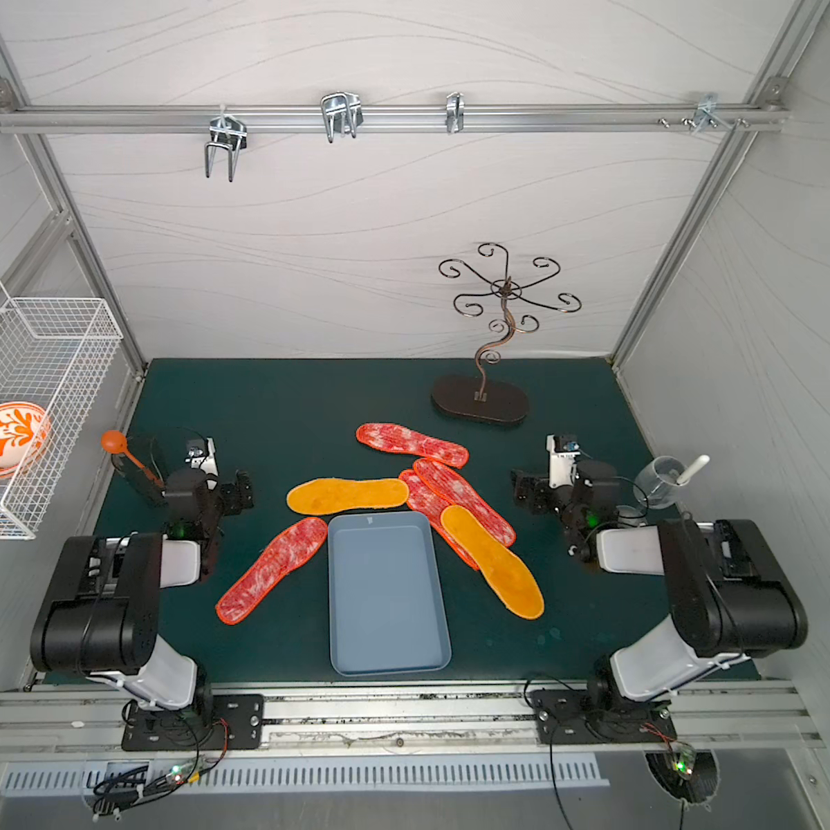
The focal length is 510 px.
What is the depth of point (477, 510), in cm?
98.3
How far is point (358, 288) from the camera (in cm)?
113.9
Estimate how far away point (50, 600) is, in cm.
47.1
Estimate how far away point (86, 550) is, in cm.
50.4
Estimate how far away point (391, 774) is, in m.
0.715
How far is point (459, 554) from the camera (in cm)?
92.4
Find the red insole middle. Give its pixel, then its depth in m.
(456, 491), 1.002 m
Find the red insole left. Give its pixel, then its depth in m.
(304, 538), 0.939 m
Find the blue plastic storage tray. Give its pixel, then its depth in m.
(386, 615), 0.850 m
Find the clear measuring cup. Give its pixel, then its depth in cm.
(663, 482), 81.7 cm
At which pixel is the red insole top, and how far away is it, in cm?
(380, 436), 109.2 cm
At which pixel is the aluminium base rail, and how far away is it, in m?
(17, 721), 0.765 m
